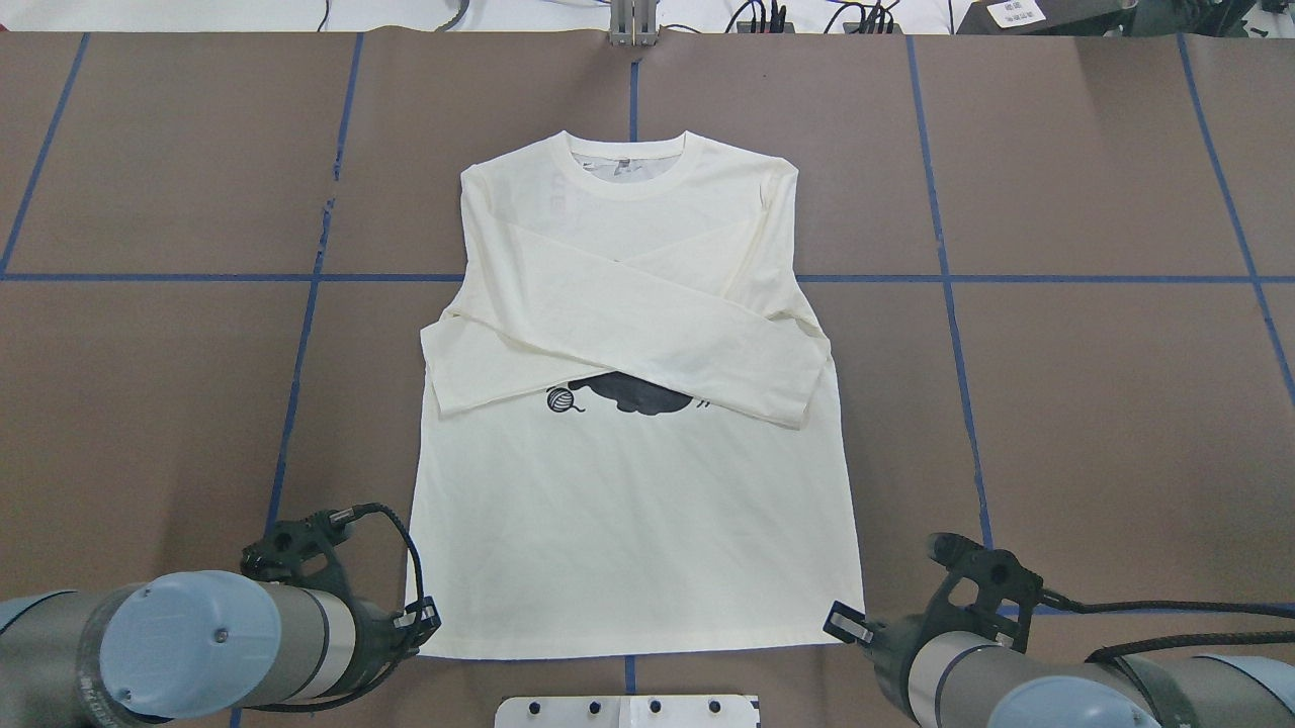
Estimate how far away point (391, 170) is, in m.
0.948
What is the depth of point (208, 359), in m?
0.855
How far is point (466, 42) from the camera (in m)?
1.032
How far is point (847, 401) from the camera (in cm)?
84.4
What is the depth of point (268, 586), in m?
0.439
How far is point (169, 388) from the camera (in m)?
0.837
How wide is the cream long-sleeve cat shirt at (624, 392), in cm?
46.4
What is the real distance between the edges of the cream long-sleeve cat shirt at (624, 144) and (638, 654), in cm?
64.4
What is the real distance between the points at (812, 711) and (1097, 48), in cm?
100.5
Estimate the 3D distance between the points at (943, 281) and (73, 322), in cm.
108.0
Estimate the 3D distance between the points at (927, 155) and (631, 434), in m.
0.568
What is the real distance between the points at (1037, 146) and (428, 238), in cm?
84.0
